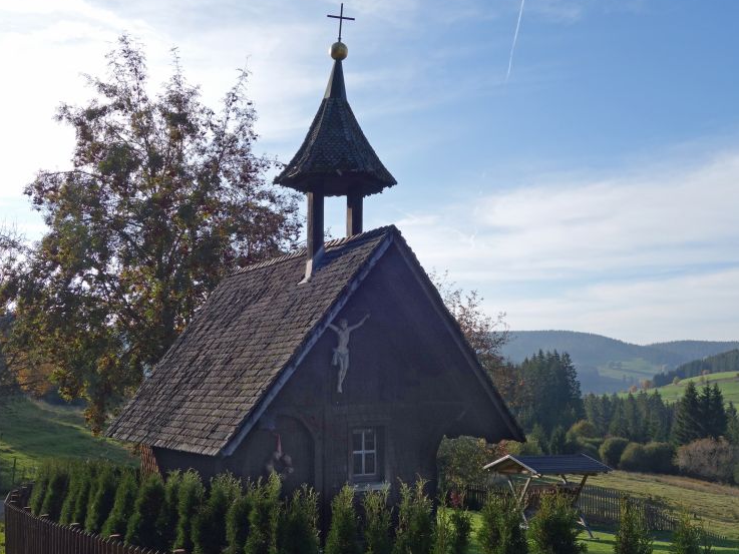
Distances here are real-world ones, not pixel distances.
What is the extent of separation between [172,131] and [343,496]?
23.8m

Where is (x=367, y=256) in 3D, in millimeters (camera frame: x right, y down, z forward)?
(-31, -320, 12274)

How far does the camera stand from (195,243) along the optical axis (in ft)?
91.8

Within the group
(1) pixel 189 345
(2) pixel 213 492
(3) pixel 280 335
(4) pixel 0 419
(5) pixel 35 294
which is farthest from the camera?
(4) pixel 0 419

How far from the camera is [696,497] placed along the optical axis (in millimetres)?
51457

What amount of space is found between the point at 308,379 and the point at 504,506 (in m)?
5.95

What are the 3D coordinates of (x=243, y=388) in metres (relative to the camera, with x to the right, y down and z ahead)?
(-2.01, 1.78, 11.97)

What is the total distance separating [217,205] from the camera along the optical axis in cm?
2901

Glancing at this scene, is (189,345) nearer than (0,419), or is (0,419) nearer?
(189,345)

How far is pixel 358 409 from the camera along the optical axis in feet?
42.8

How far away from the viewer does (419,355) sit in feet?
45.2

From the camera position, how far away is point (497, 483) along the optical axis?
4069 cm

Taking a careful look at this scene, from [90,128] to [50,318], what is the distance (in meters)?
7.55

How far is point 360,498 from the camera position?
42.1 feet

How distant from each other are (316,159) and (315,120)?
1.40 metres

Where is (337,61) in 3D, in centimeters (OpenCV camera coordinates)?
(-68, -458, 1632)

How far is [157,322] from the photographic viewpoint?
27576 mm

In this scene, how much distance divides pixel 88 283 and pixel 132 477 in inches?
686

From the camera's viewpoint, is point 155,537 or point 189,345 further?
point 189,345

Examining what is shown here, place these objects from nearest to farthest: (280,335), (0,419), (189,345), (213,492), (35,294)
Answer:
1. (213,492)
2. (280,335)
3. (189,345)
4. (35,294)
5. (0,419)

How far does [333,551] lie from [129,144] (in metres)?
24.2

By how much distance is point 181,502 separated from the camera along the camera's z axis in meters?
10.1

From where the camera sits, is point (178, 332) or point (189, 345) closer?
point (189, 345)
